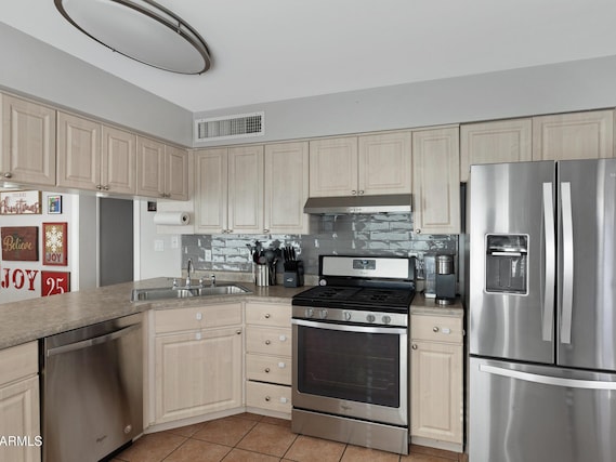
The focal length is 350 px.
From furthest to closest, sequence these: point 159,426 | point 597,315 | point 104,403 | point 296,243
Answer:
point 296,243, point 159,426, point 104,403, point 597,315

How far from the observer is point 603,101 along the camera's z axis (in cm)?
222

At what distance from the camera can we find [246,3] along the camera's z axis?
1692mm

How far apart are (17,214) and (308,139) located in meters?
4.08

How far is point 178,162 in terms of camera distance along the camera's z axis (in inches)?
128

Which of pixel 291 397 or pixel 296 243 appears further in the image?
pixel 296 243

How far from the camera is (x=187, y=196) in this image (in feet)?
11.1

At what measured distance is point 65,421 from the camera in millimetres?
1899

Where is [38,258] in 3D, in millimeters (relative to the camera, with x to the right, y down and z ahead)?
(-3365, 338, 4467)

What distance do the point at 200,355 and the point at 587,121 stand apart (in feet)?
10.1

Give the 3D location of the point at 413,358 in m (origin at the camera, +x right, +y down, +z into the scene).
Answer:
(0.69, 0.84, 2.32)

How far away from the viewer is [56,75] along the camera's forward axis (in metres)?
2.19

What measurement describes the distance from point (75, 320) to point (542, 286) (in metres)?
2.52

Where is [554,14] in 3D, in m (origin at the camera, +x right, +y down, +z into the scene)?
(1.25, -1.10, 1.78)

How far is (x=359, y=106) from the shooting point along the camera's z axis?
2.75 m

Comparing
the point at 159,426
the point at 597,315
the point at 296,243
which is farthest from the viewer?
the point at 296,243

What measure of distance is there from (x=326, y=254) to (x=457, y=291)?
3.65 feet

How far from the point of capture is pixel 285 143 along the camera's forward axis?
3028 mm

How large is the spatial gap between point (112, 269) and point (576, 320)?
4956 mm

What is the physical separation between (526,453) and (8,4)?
137 inches

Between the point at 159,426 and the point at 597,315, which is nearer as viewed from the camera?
the point at 597,315

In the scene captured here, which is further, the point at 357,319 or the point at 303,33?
the point at 357,319

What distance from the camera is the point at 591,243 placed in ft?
5.86
